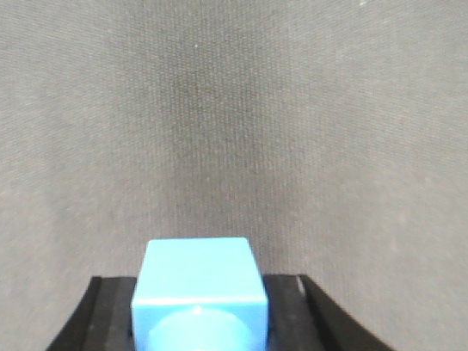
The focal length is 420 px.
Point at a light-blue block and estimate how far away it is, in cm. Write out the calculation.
Pixel: (200, 305)
Edge pixels: (133, 326), (267, 325)
Apparent size = √((267 − 133)² + (326 − 325)²) = 134 px
Physical size ≈ 2.7 cm
Depth = focal length × physical size / apparent size = 420 × 2.7 / 134 = 8.5 cm
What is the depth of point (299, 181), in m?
0.23
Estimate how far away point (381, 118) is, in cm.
22.7
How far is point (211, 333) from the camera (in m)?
0.08
